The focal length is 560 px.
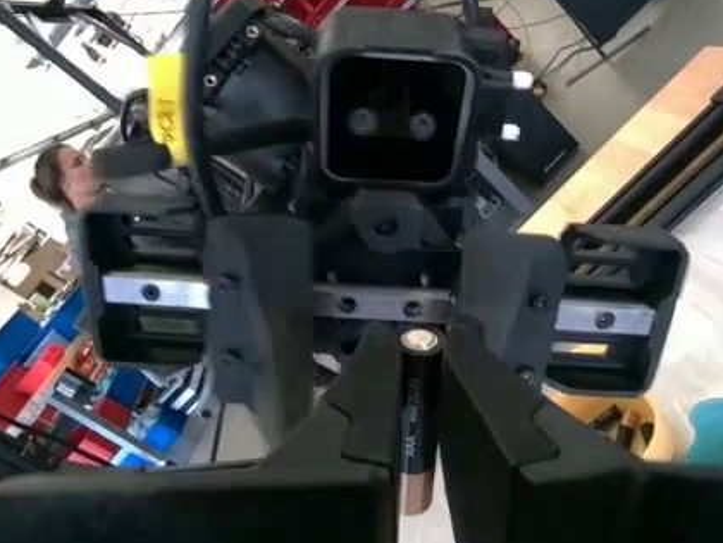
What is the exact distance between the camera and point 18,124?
13.600 ft

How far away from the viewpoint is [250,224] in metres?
0.147

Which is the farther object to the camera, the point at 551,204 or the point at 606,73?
the point at 606,73

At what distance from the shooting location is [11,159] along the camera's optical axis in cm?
416.7

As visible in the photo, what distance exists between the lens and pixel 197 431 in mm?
3683

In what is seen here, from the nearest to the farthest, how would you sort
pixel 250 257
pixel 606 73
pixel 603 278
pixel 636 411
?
pixel 250 257, pixel 603 278, pixel 636 411, pixel 606 73

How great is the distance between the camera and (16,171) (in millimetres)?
4178

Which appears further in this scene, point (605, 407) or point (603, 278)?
point (605, 407)

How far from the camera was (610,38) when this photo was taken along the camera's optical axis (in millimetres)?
2659

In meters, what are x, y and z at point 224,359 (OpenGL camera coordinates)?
(-0.039, -0.025, -0.162)

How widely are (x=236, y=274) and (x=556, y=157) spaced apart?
2.366 meters

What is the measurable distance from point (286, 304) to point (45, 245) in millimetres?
4746

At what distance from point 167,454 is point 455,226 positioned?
12.745ft

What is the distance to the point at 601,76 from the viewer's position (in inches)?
102.91

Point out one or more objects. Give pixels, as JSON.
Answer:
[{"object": "battery", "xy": [410, 414]}]

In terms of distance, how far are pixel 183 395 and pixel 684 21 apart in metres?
3.560

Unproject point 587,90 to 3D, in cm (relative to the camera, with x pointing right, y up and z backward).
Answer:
(108.6, 86.7, -263.4)

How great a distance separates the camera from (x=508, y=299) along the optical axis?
154 mm
